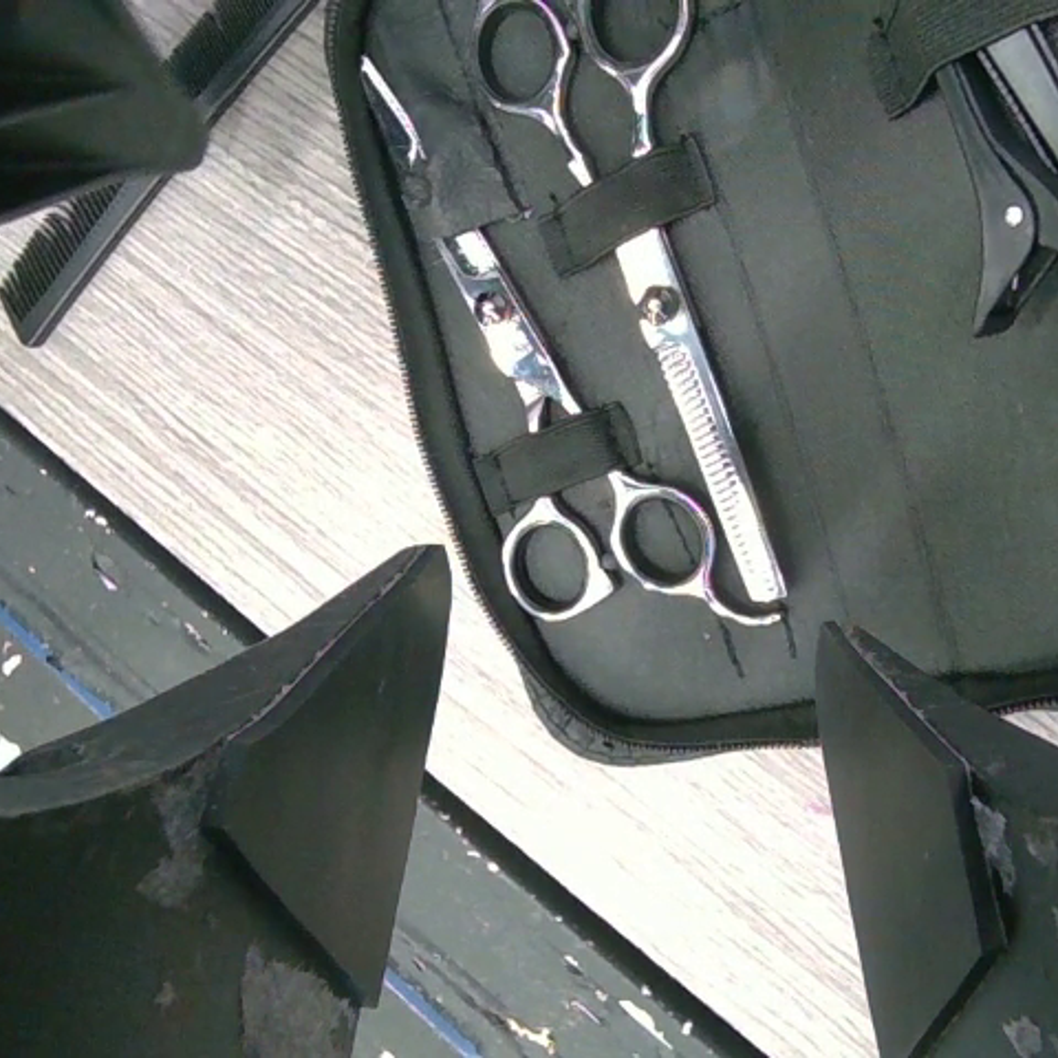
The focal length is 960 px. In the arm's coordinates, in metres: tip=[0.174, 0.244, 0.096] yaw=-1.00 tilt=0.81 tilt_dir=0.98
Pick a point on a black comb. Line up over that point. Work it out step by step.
Black comb: pixel (203, 60)
Going straight down, the gripper lands at: (755, 558)
Error right in the picture ~ -0.159 m
Error up in the picture ~ 0.127 m
Picture right, in the arm's axes = (cos(yaw), sin(yaw)) = (cos(-1.00), sin(-1.00)) = (0.540, -0.841)
Picture up, in the arm's axes = (-sin(yaw), cos(yaw)) = (0.841, 0.540)
Move = error right * picture right + error up * picture up = -0.159 * (0.540, -0.841) + 0.127 * (0.841, 0.540) = (0.021, 0.202) m
New position = tip + move = (0.174, 0.244) + (0.021, 0.202) = (0.195, 0.446) m
Distance to move = sqrt(0.021**2 + 0.202**2) = 0.203 m
Lined up before moving (within 0.02 m)? 0.203 >= 0.02, so no
